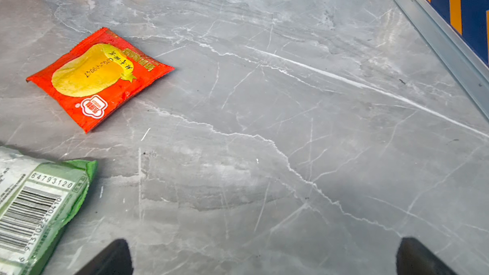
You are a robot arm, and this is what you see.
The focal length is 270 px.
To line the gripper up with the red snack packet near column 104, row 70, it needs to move fourteen centimetres left.
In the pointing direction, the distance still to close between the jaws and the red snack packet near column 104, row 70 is sixteen centimetres.
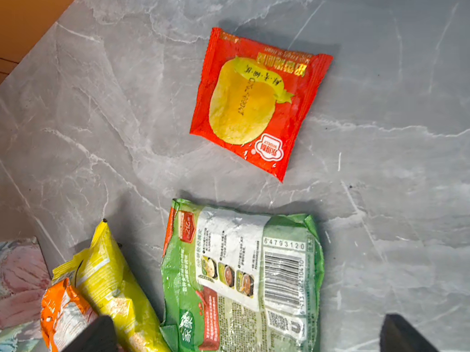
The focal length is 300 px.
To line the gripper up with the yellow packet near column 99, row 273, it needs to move thirteen centimetres left.
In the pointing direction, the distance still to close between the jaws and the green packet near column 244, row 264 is ten centimetres.
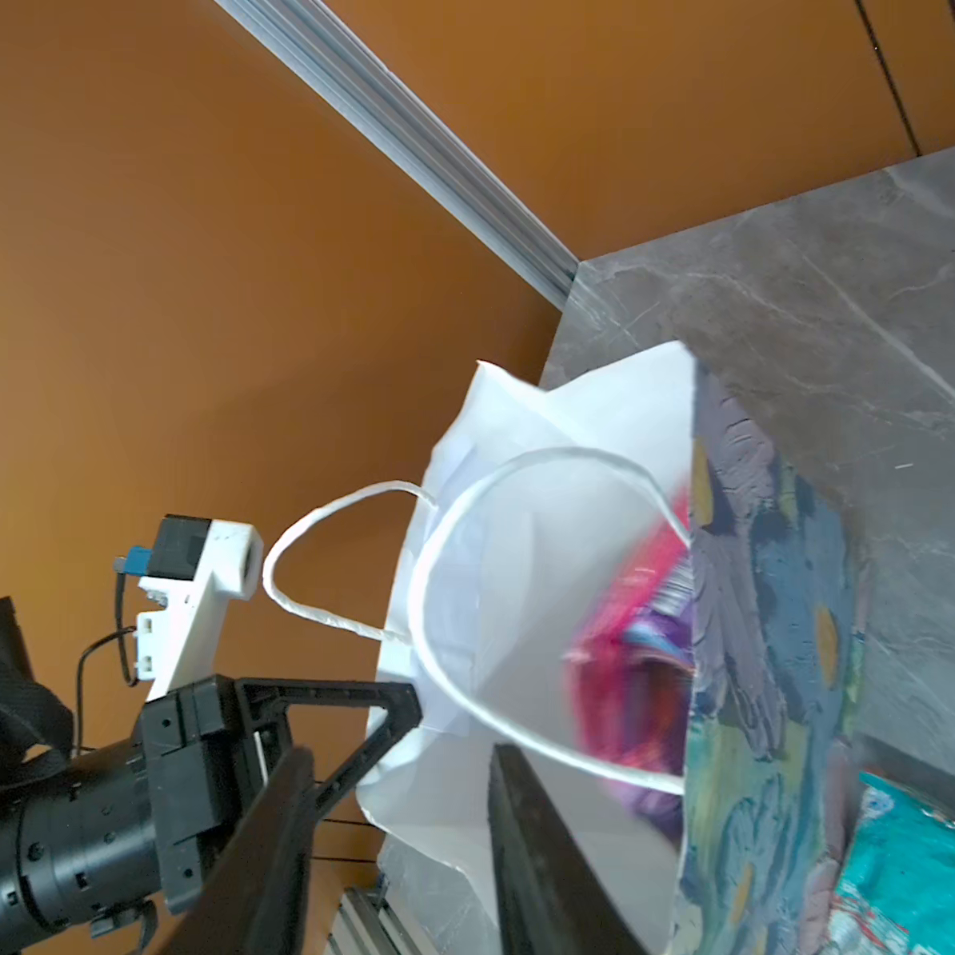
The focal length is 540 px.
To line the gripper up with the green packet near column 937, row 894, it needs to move twenty-five centimetres right.
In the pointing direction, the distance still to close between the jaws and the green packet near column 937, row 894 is eight centimetres.
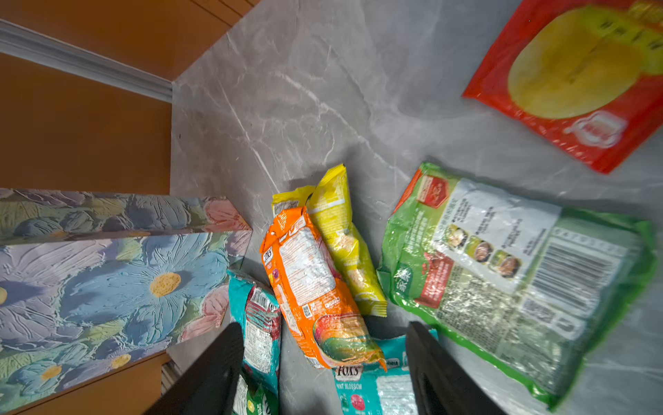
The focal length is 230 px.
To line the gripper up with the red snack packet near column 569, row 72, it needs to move fifteen centimetres right.
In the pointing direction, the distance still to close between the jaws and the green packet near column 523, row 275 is six centimetres.
